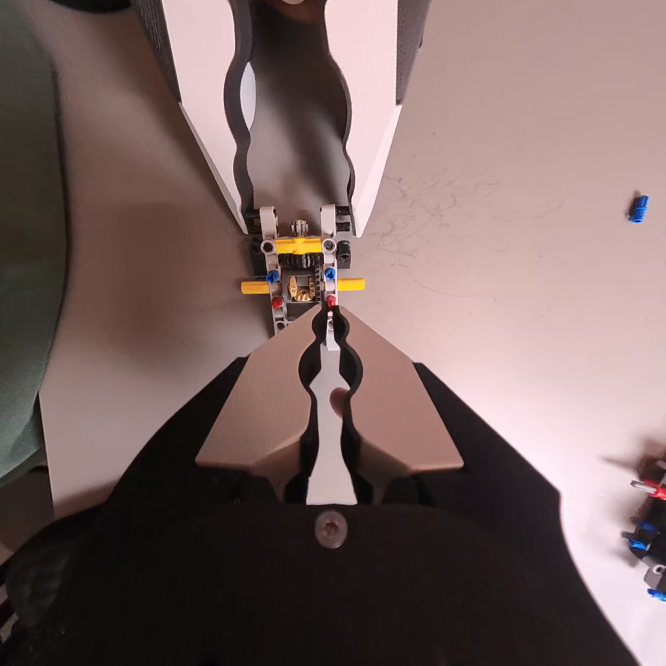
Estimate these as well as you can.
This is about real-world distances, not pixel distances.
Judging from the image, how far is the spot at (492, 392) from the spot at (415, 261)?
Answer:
Around 4.2 inches.
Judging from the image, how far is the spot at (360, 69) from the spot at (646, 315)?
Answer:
Around 9.1 inches.
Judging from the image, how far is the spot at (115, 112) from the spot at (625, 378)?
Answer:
Around 14.5 inches.
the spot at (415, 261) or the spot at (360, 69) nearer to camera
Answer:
The spot at (360, 69).
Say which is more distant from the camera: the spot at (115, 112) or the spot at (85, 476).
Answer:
The spot at (85, 476).
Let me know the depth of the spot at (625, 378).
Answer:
Around 7.6 inches.
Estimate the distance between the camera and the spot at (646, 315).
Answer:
Around 7.3 inches.
